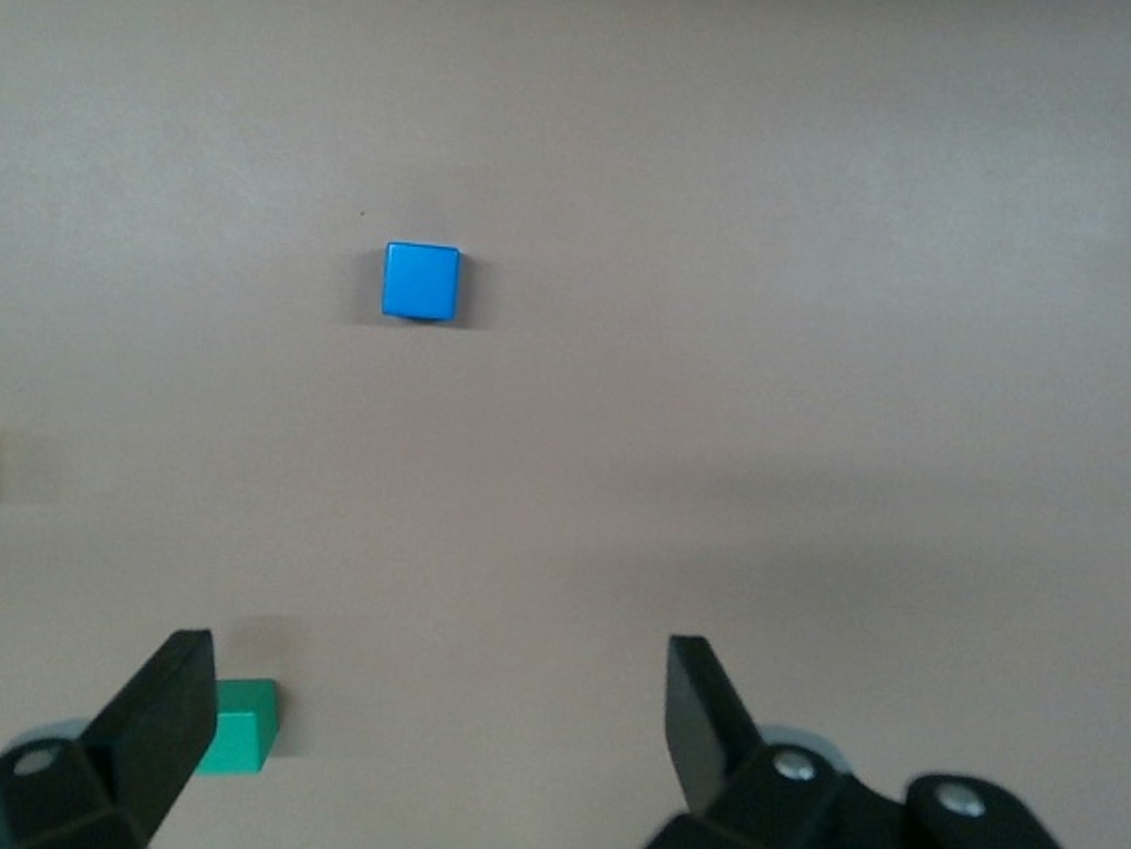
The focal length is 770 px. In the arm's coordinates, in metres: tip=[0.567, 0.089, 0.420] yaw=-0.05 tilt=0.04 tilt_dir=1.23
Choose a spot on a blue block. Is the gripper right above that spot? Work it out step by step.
Blue block: at (422, 273)
Spot straight below the gripper: (474, 410)
Error right in the image ~ -0.033 m
Error up in the image ~ 0.101 m
Image right, in the arm's axes = (cos(yaw), sin(yaw)) = (cos(-0.05), sin(-0.05)) = (0.999, -0.050)
Image up, in the arm's axes = (-sin(yaw), cos(yaw)) = (0.050, 0.999)
Move = error right * image right + error up * image up = -0.033 * (0.999, -0.050) + 0.101 * (0.050, 0.999) = (-0.028, 0.103) m
Target = tip + move = (0.567, 0.089) + (-0.028, 0.103) = (0.539, 0.192) m
Distance to move = sqrt((-0.028)**2 + 0.103**2) = 0.107 m
Lined up (within 0.02 m)? 0.107 >= 0.02, so no
